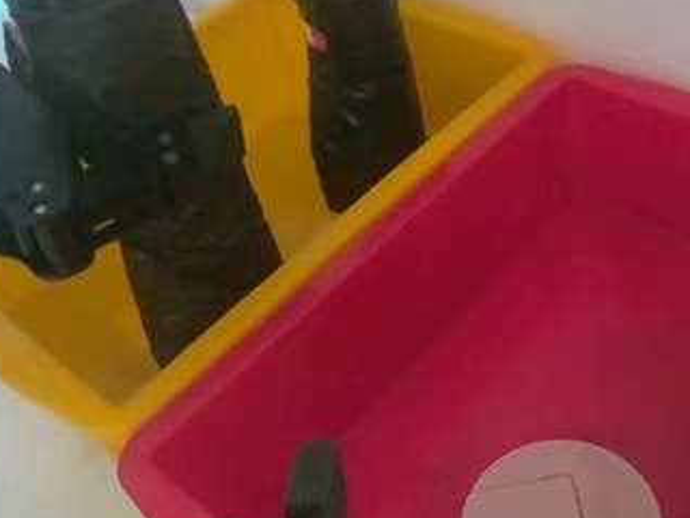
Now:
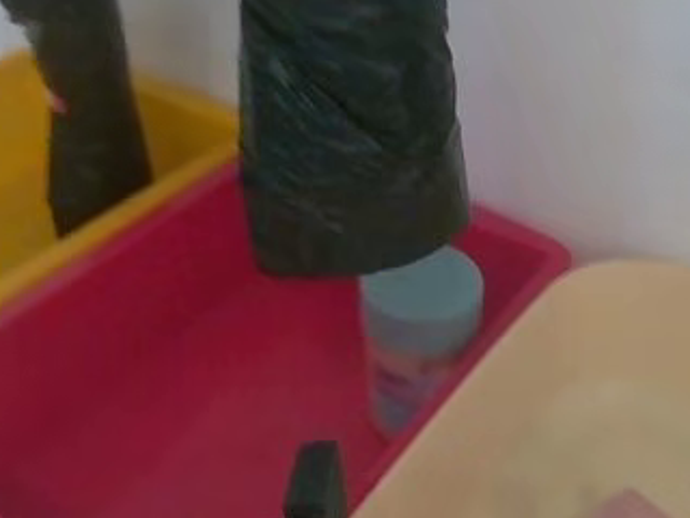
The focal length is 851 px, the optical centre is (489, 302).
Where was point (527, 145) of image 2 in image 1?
out of view
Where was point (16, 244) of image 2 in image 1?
[282, 202]
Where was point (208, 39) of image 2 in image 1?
out of view
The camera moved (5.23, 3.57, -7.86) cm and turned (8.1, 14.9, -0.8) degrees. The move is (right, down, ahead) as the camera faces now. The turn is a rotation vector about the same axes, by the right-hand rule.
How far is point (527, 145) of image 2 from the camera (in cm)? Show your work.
Match in image 1: out of view, so can't triangulate
Depth by eye ≈ 39.3 cm
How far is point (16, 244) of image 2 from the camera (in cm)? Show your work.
Match in image 1: (282, 202)
Lens distortion: small
With the camera's turn undone = (282, 202) rotated by (-8.1, -14.9, 0.8) degrees = (29, 315)
Shift in y = 315 − 244 = 71 px
Pixels from centre = 315 − 302 = 13 px
Depth = (focal length × move down − pixels from centre × move ahead) / shift = (851 × 3.57 − 13 × (-7.86)) / 71 = (3038.07 − (-102.18)) / 71 = 3140.25 / 71 = 44.2 cm
